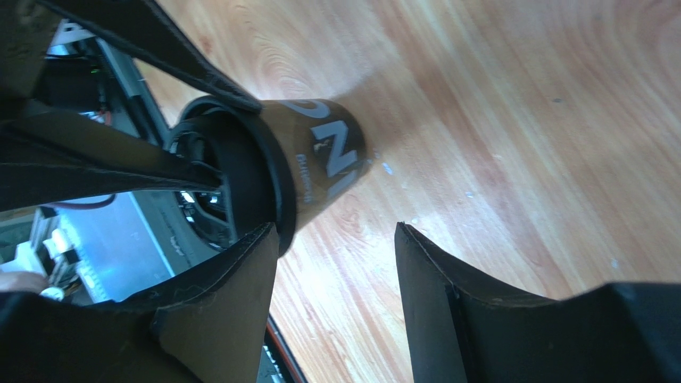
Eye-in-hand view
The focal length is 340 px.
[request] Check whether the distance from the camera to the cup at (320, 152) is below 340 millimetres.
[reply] Yes.
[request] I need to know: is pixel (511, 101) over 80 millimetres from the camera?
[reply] Yes.
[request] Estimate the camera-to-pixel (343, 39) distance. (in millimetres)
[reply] 219
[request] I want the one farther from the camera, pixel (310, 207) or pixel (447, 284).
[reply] pixel (310, 207)
